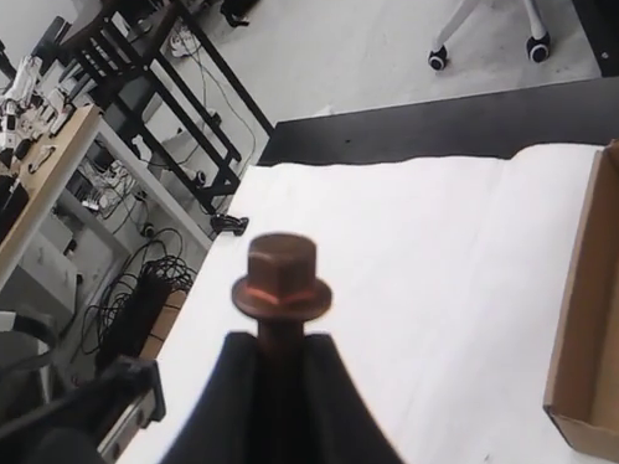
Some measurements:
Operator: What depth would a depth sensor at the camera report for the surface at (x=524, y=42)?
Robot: 159.6 cm.
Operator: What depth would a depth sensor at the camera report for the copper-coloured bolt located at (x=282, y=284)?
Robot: 9.4 cm.
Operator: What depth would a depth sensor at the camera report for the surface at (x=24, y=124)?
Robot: 128.5 cm.
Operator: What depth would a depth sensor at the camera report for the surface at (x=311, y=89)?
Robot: 211.9 cm.
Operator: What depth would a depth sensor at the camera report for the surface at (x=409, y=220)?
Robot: 53.2 cm.
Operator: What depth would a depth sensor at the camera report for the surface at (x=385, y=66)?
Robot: 192.8 cm.
